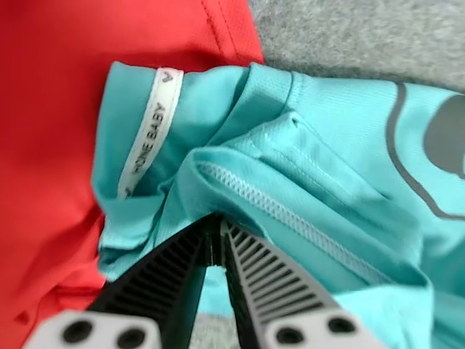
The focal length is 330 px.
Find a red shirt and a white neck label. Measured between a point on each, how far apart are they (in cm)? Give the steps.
Red shirt: at (51, 109), depth ≈ 13.4 cm
White neck label: at (149, 131), depth ≈ 13.5 cm
Offset in the image plane ≈ 4.0 cm
Depth offset = 13.5 − 13.4 = 0.1 cm
Distance = √(offset in the image plane² + depth offset²) = √(4.0² + 0.1²) = 4.0 cm
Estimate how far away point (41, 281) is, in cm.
14.4
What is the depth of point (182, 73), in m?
0.13
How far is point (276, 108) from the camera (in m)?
0.14
